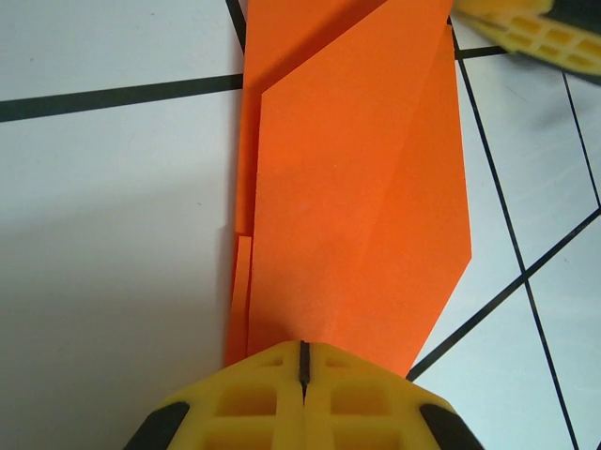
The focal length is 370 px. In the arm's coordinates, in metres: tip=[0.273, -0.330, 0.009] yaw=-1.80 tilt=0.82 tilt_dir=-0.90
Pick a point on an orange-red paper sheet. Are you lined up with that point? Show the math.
Orange-red paper sheet: pixel (351, 203)
Spot straight below the gripper: (295, 359)
Offset right in the image ~ 0.013 m
Offset up in the image ~ 0.041 m
Image right, in the arm's axes = (cos(yaw), sin(yaw)) = (cos(-1.80), sin(-1.80)) = (-0.227, -0.974)
Image up, in the arm's axes = (-sin(yaw), cos(yaw)) = (0.974, -0.227)
Move = offset right * image right + offset up * image up = 0.013 * (-0.227, -0.974) + 0.041 * (0.974, -0.227) = (0.037, -0.022) m
Goal = tip + move = (0.273, -0.330) + (0.037, -0.022) = (0.310, -0.352) m
Distance to move = sqrt(0.037**2 + (-0.022)**2) = 0.043 m
Lined up (within 0.02 m)? 0.043 >= 0.02, so no
